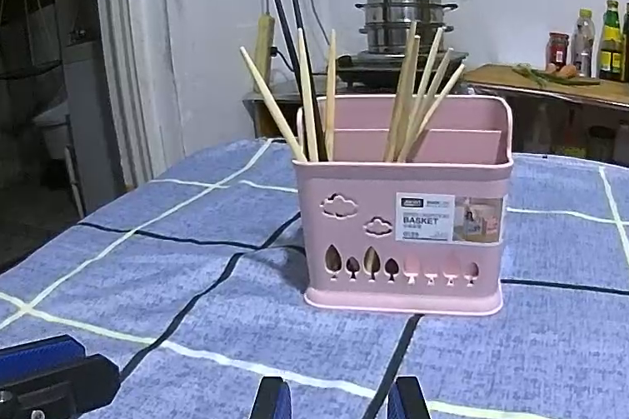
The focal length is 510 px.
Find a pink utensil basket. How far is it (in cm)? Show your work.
Position in the image: (410, 234)
Endpoints: (299, 204), (504, 205)
Span in the image = √((504 − 299)² + (205 − 204)²) = 205 px
Real span ≈ 13.7 cm
Distance = focal length × real span ÷ span in the image = 510 × 13.7 ÷ 205 = 34.1 cm
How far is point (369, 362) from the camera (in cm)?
31.3
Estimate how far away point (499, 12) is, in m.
1.467
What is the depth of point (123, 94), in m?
1.289
